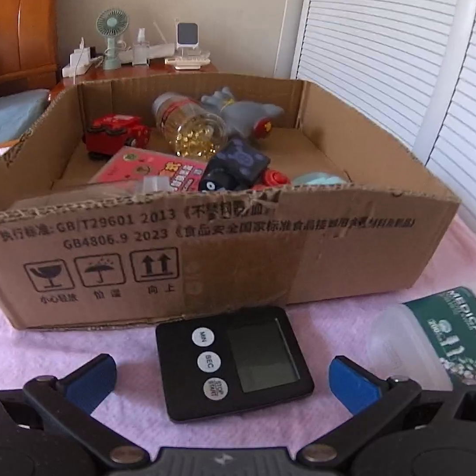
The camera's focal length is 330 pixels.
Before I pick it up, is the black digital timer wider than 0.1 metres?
No.

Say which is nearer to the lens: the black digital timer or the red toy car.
That would be the black digital timer.

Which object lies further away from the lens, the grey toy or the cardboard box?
The grey toy, by depth.

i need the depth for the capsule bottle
That's 0.243 metres.

